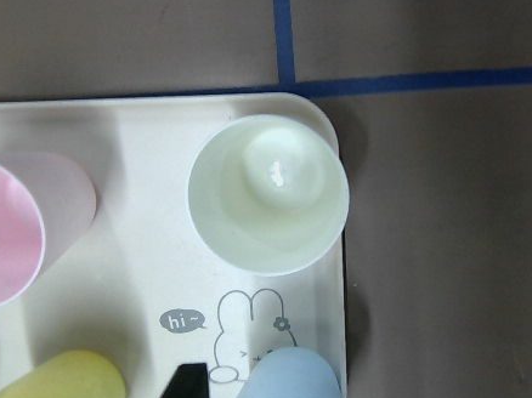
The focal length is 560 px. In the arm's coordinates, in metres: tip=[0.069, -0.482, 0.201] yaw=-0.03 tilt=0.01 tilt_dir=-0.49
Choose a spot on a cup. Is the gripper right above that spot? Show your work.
Cup: at (13, 233)
Going straight down, the gripper lands at: (362, 227)
Error right in the image ≈ -0.204 m
Error up in the image ≈ 0.005 m
Image right, in the arm's axes = (cos(yaw), sin(yaw)) = (cos(-0.03), sin(-0.03)) = (1.000, -0.030)
Image up, in the arm's axes = (-sin(yaw), cos(yaw)) = (0.030, 1.000)
Move = error right × image right + error up × image up = -0.204 × (1.000, -0.030) + 0.005 × (0.030, 1.000) = (-0.204, 0.011) m
Target = tip + move = (0.069, -0.482) + (-0.204, 0.011) = (-0.135, -0.471) m
Distance to move = √((-0.204)² + 0.011²) = 0.204 m
Lined up (within 0.02 m)? 0.204 ≥ 0.02, so no
